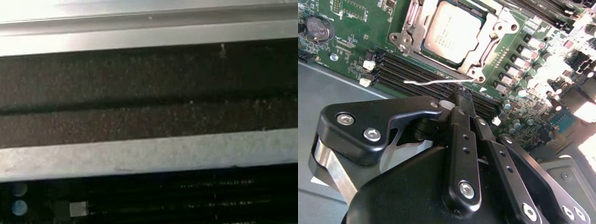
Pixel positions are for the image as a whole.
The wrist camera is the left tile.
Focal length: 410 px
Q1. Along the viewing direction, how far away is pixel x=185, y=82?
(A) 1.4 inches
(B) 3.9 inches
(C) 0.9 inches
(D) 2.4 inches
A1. D

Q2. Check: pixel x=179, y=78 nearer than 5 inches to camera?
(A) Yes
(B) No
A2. A

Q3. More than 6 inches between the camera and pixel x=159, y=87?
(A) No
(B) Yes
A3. A

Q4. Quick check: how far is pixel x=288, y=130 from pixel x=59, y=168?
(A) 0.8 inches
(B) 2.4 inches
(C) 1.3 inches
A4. C

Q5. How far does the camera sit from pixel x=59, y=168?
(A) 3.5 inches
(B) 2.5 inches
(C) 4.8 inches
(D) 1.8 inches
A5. B

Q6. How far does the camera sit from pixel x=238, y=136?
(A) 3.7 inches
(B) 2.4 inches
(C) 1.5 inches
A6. B

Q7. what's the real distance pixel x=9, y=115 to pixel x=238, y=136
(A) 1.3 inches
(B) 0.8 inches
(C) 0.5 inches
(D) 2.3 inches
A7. A

